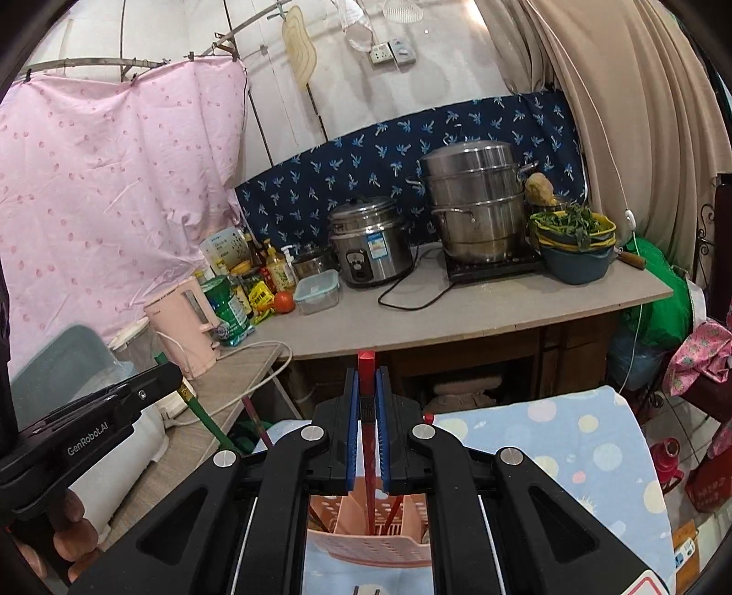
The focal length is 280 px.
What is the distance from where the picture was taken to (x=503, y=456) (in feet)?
0.21

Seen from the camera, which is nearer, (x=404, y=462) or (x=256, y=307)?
(x=404, y=462)

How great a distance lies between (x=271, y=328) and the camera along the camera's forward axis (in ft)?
2.86

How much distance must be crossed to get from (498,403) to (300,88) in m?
1.46

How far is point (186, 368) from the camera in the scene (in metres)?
0.64

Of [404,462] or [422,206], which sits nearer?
[404,462]

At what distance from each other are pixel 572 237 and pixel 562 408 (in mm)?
383

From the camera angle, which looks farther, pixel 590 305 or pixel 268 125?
pixel 268 125

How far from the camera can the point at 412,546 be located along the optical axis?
0.18 m

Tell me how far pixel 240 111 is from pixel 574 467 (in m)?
1.57

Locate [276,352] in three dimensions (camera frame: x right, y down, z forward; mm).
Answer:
(-228, 112, 675)

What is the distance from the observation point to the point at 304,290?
887 millimetres

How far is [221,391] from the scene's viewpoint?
0.57 m

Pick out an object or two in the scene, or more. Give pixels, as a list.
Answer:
- red chopstick (368, 439)

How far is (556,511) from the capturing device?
4.4cm

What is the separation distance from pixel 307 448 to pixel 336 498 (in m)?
0.26

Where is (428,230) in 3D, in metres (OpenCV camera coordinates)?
(0.240, -0.302, 1.075)

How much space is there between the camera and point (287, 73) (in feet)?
2.95
